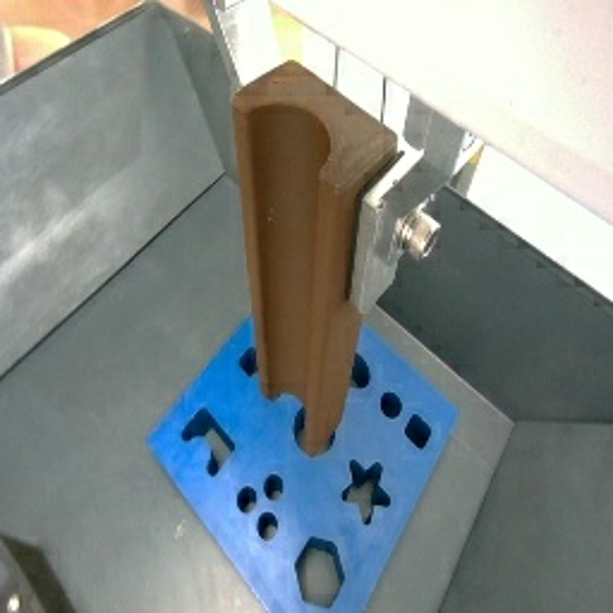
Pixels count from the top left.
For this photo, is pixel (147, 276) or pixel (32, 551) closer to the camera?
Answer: Pixel (32, 551).
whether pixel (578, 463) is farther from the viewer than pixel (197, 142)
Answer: No.
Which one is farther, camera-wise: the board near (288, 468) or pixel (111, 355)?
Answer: Pixel (111, 355).
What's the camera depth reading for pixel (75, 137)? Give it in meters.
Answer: 0.491 m.
